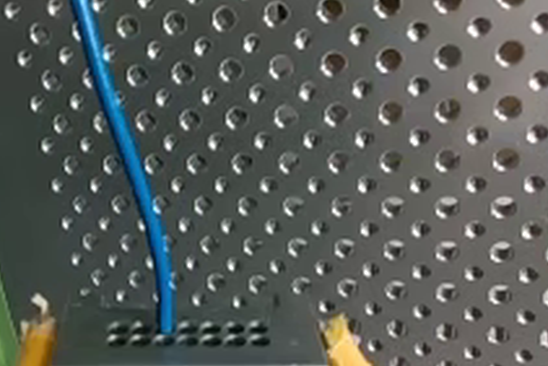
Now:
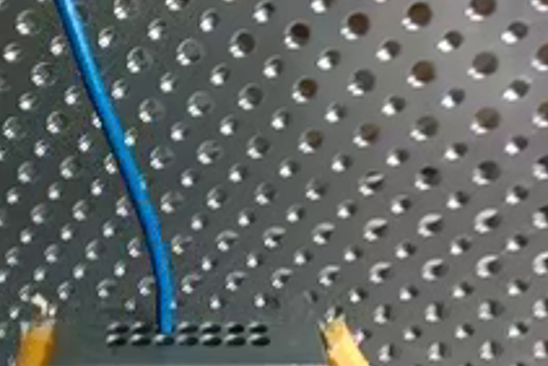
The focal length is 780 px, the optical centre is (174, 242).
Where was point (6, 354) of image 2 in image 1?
hidden
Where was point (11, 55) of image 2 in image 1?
[152, 51]
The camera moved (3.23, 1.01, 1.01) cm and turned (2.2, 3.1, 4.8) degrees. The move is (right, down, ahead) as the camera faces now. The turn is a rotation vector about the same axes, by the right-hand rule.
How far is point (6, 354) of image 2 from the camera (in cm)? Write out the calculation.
In image 1: hidden, so can't triangulate
Estimated depth ≈ 39.1 cm
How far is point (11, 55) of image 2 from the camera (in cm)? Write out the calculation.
In image 1: (152, 51)
Lens distortion: small
Without the rotation = (152, 51) rotated by (-2.2, -3.1, -4.8) degrees = (95, 86)
Shift in x = 95 - 11 = 84 px
Pixels from centre = 95 - 174 = -79 px
Depth = (focal length * move right - pixels from centre * move ahead) / shift = (780 * 3.23 - (-79) * 1.01) / 84 = (2519.4 - (-79.79)) / 84 = 2599.19 / 84 = 30.9 cm
